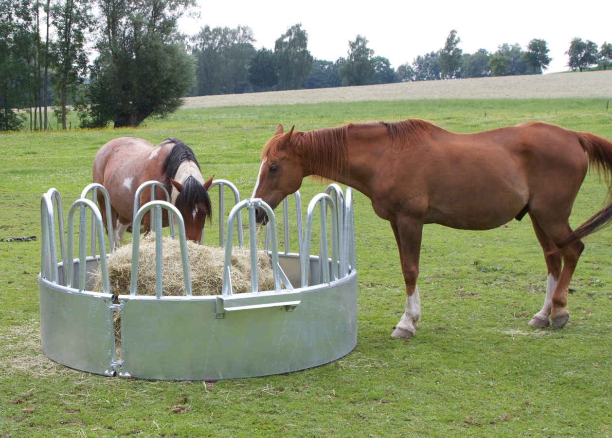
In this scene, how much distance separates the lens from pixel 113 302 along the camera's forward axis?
4863 mm

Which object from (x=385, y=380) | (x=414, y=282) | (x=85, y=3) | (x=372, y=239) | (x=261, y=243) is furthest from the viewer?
(x=85, y=3)

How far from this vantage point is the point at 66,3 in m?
33.9

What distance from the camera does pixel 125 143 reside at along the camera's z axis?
802 cm

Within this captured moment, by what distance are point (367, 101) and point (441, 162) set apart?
40.8 meters

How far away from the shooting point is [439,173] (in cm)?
488

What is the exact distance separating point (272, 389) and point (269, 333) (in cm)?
39

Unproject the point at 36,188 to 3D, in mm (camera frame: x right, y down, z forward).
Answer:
(-6533, -748, 13664)

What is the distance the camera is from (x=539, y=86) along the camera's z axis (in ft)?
164

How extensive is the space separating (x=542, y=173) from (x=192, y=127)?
24.4 metres

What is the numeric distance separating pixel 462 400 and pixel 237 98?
5280 cm

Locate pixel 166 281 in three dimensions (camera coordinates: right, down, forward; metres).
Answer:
(-1.08, 0.48, 4.36)

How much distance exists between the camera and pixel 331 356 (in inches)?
171

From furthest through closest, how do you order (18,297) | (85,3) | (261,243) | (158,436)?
(85,3) → (261,243) → (18,297) → (158,436)

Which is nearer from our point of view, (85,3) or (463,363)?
(463,363)

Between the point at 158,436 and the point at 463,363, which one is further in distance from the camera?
the point at 463,363

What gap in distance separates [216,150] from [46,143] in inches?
300

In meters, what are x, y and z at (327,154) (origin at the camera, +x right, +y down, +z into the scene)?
(0.19, -0.56, 4.86)

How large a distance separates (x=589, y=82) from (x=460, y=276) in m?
50.8

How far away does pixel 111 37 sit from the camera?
112 feet

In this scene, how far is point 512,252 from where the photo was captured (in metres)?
8.09

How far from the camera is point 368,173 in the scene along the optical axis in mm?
4914

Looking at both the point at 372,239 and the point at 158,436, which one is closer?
the point at 158,436
